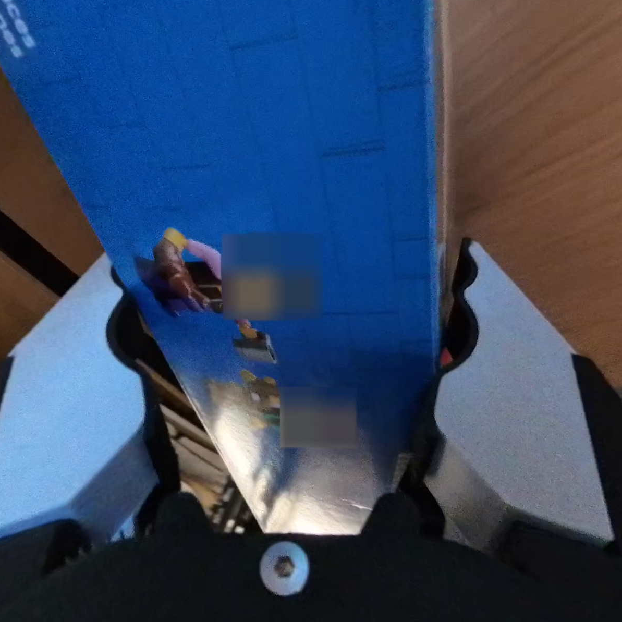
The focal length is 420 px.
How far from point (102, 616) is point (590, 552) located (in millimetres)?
61

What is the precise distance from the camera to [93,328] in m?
0.092

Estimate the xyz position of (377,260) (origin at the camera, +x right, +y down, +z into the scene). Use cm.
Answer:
(1.2, -1.0, 7.5)

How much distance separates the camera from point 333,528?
0.161 m

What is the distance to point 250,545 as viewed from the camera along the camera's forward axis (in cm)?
5.5

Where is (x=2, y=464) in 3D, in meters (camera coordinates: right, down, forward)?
(-0.049, 0.023, 0.067)

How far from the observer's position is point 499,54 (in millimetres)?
226

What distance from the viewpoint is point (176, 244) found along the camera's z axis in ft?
0.277

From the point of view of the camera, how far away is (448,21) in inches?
8.67

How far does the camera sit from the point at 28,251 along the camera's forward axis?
552mm

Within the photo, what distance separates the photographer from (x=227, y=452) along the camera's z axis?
0.147m

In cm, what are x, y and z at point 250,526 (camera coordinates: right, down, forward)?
(-7.9, 26.5, 55.4)

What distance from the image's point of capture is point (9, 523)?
0.060 m

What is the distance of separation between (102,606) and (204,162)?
0.062 metres
